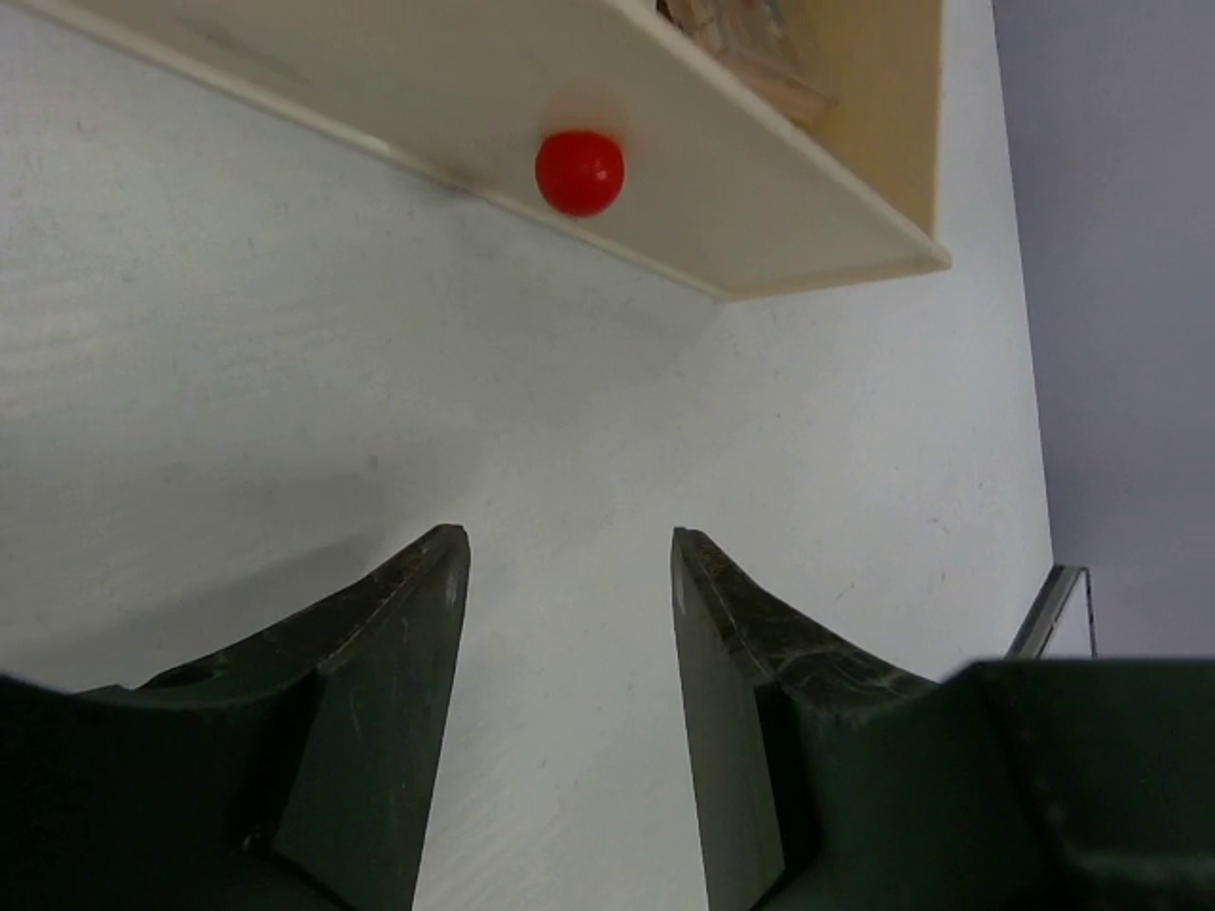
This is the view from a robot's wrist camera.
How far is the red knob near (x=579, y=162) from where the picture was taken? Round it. 15 centimeters
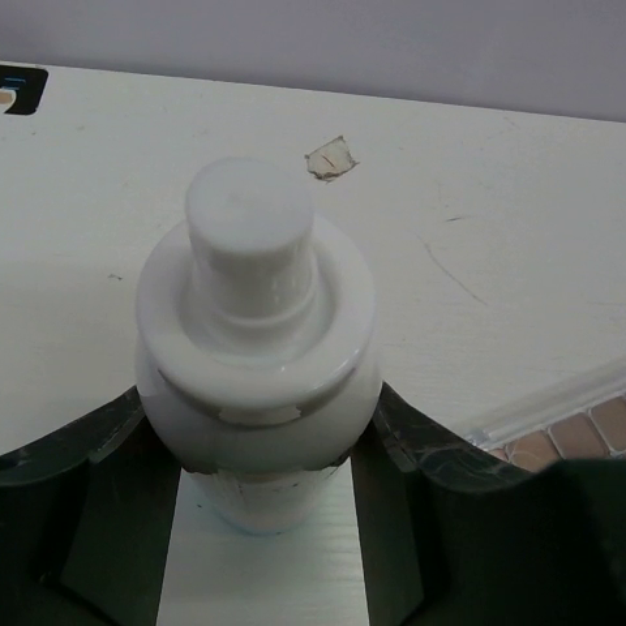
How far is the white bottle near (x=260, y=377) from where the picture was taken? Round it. 8 centimeters
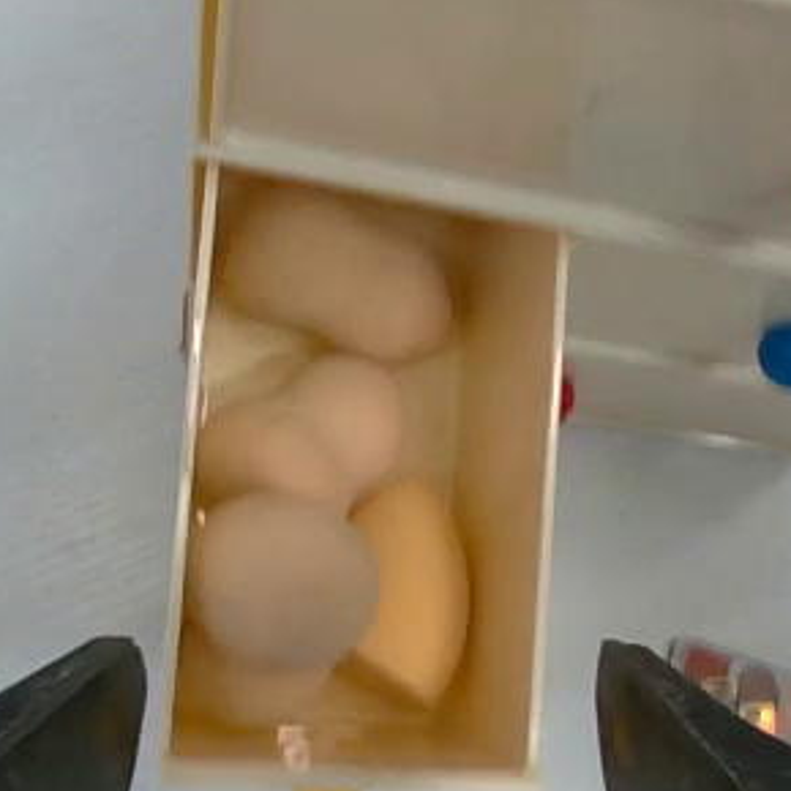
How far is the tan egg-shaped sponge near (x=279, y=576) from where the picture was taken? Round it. 21 centimeters
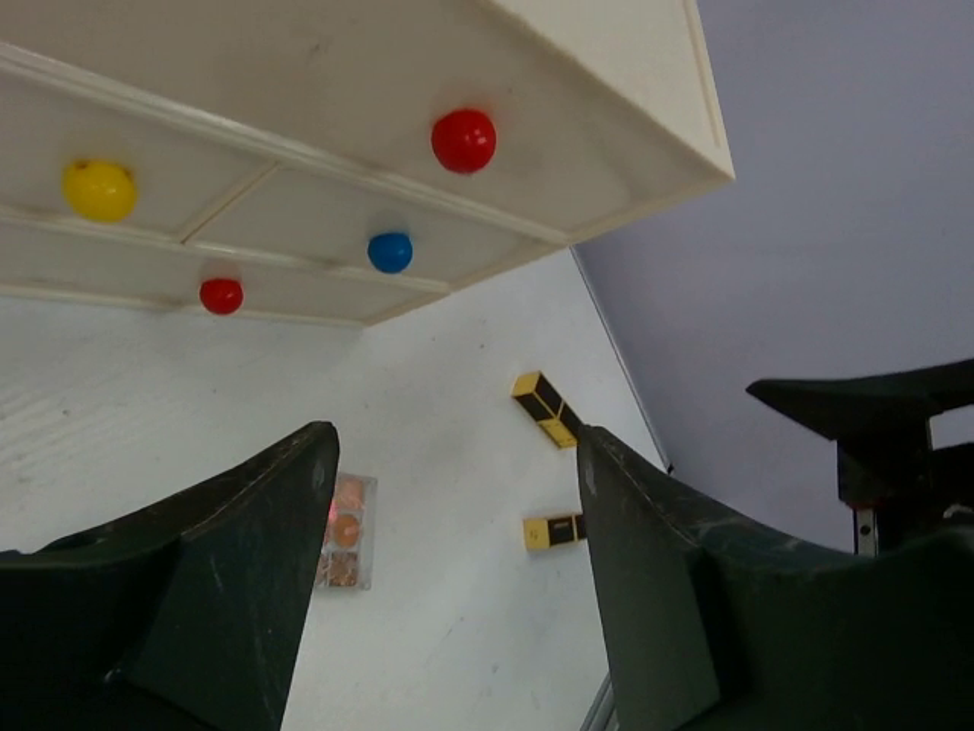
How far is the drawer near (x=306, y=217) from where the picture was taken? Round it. 22 centimeters
